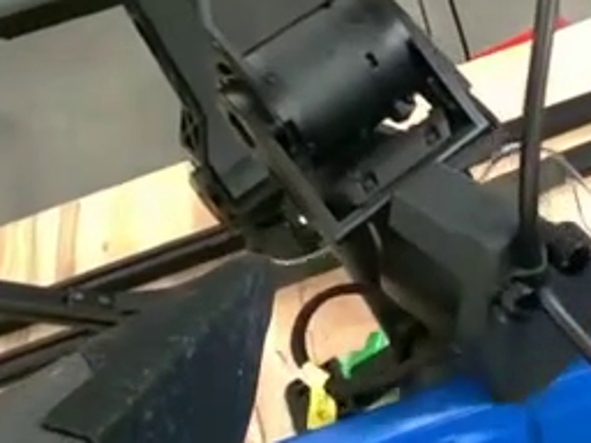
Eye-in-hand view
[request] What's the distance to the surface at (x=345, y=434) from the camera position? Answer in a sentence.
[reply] The camera sees the surface at (x=345, y=434) at a depth of 317 mm.
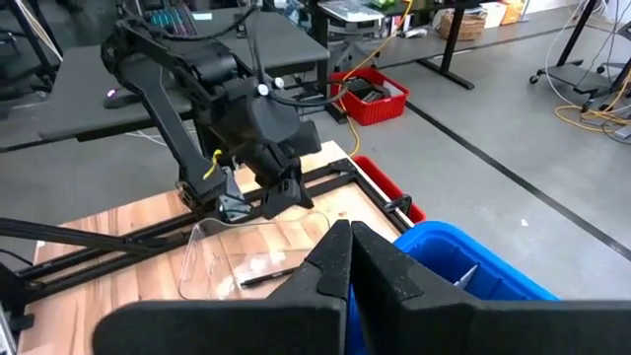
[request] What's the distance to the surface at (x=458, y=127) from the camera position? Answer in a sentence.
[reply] The camera sees the surface at (x=458, y=127) at a depth of 2503 mm.
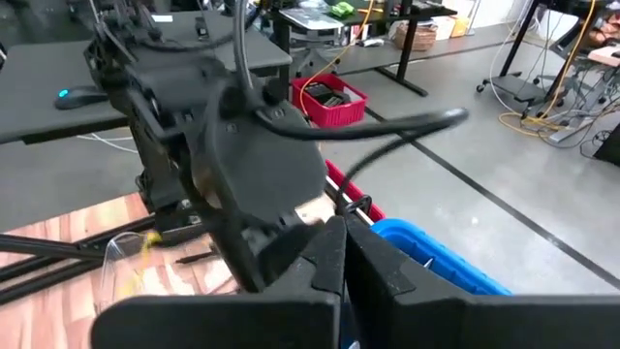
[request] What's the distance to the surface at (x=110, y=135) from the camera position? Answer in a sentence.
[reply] The camera sees the surface at (x=110, y=135) at a depth of 2295 mm.
